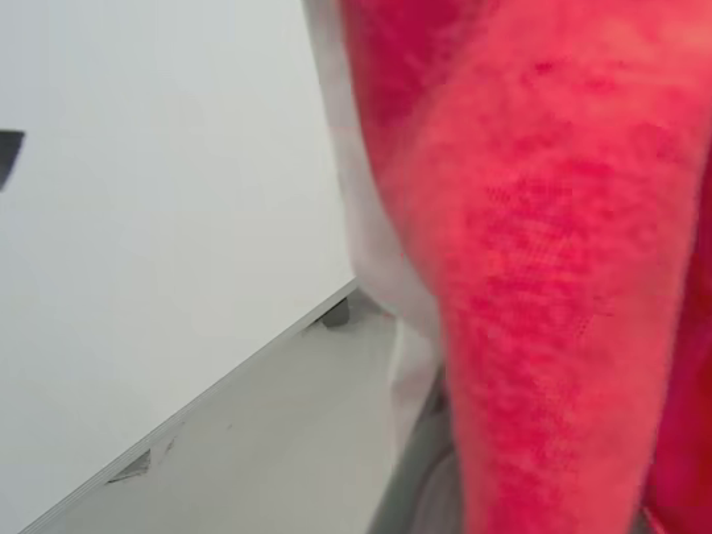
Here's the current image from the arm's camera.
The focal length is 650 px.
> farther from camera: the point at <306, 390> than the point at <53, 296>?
yes
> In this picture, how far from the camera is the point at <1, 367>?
0.648 m
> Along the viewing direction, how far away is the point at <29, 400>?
0.670 m
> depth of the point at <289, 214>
0.843 m
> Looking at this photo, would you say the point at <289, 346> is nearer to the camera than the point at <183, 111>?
no
